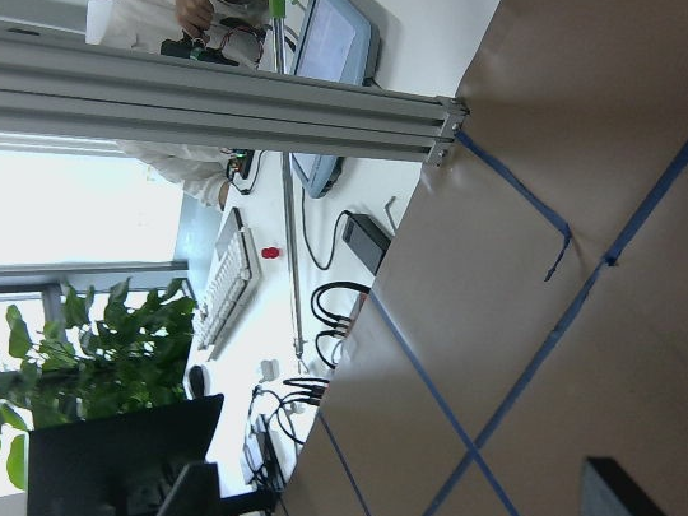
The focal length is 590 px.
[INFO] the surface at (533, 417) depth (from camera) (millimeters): 530
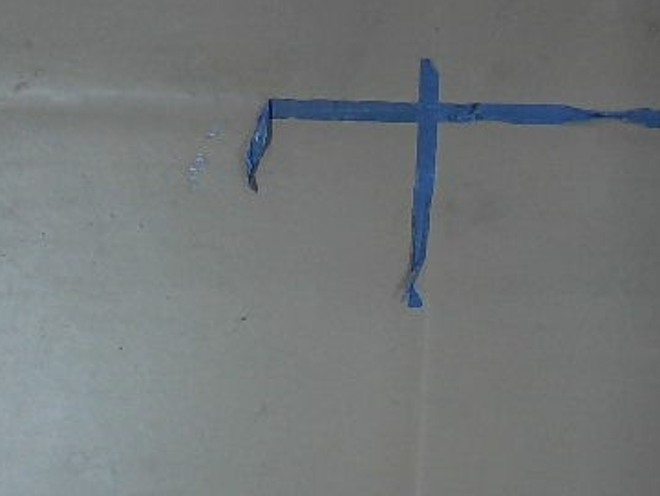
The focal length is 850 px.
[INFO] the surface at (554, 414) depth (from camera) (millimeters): 464
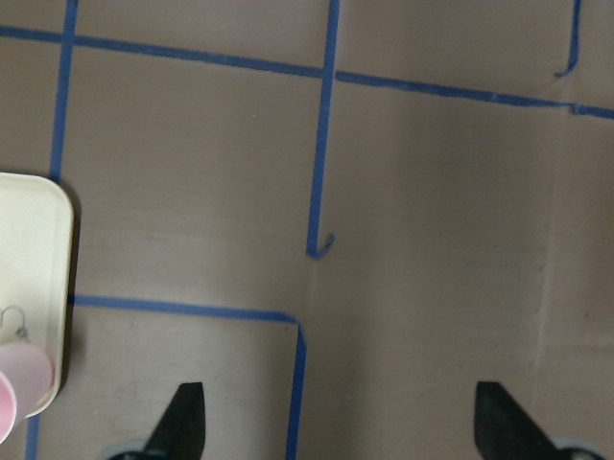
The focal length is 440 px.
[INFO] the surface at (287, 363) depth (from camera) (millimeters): 428
